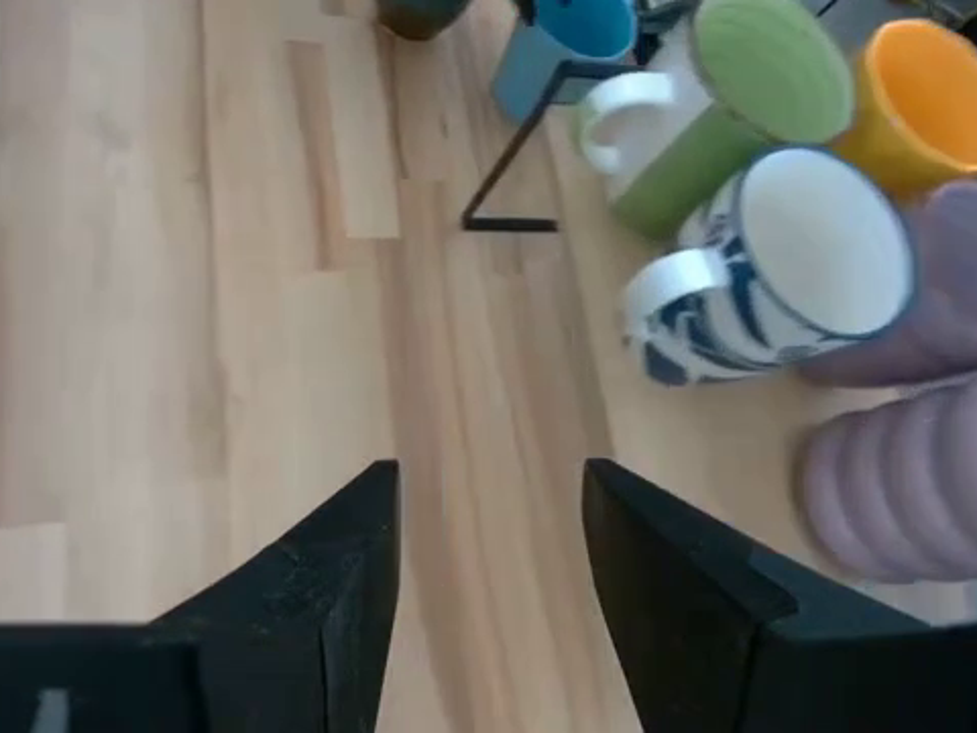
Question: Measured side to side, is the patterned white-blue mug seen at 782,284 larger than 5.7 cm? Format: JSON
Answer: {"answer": true}

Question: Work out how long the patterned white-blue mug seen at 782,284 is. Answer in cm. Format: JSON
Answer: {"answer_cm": 12.4}

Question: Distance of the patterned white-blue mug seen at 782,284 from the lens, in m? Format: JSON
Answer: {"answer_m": 0.248}

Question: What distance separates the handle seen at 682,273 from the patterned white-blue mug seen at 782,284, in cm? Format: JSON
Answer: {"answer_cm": 3.7}

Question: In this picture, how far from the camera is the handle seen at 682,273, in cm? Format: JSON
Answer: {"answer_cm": 25.3}

